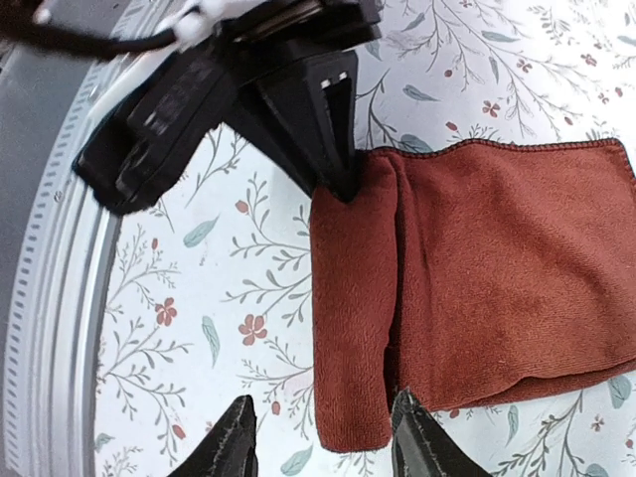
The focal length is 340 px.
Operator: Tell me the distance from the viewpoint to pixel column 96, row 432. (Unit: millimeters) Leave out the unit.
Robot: 186
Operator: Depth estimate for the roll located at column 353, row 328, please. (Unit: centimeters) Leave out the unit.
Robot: 14.0
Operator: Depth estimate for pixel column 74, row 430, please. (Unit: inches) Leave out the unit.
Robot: 7.4
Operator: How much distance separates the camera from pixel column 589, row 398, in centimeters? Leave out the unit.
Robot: 14.2
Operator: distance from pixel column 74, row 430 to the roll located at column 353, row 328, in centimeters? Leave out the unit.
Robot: 24.2
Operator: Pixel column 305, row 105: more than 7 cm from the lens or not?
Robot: yes
